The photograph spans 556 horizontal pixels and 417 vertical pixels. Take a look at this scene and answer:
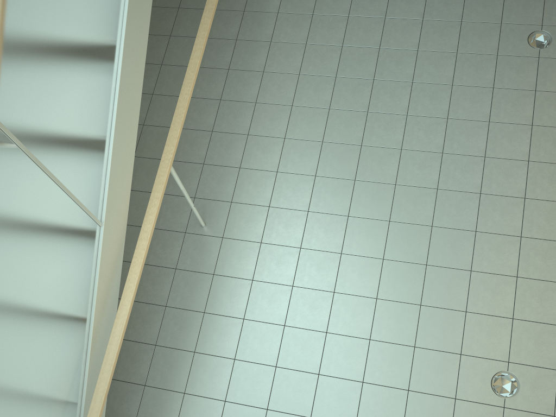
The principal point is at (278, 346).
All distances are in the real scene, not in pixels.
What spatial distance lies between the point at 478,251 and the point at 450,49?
1855 millimetres

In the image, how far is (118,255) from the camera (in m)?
2.78

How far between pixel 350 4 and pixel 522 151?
80.9 inches

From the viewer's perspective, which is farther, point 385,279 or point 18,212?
point 385,279

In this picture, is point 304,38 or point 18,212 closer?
point 18,212

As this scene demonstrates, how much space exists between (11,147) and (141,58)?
1.20 meters

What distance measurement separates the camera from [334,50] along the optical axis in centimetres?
404

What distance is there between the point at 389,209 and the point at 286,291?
3.42 ft

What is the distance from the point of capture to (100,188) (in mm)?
2523

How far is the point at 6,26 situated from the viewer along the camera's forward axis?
5.79ft

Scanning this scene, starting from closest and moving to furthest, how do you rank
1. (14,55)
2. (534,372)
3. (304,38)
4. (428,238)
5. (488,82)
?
(14,55) < (534,372) < (428,238) < (488,82) < (304,38)

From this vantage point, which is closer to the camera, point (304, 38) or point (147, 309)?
point (147, 309)

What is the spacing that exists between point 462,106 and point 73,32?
117 inches

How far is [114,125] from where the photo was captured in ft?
8.29

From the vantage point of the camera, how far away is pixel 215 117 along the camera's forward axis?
403 cm

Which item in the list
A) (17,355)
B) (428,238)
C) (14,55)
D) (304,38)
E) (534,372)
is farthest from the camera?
(304,38)

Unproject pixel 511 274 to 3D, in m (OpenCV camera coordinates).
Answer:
(1.71, -0.53, 3.38)

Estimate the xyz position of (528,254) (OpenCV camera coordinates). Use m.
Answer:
(1.84, -0.68, 3.40)

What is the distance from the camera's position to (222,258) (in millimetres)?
3703

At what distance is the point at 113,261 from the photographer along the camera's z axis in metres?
2.74

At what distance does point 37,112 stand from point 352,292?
2282mm

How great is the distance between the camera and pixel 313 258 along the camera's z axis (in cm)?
361

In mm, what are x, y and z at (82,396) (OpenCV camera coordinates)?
(-1141, 289, 2690)
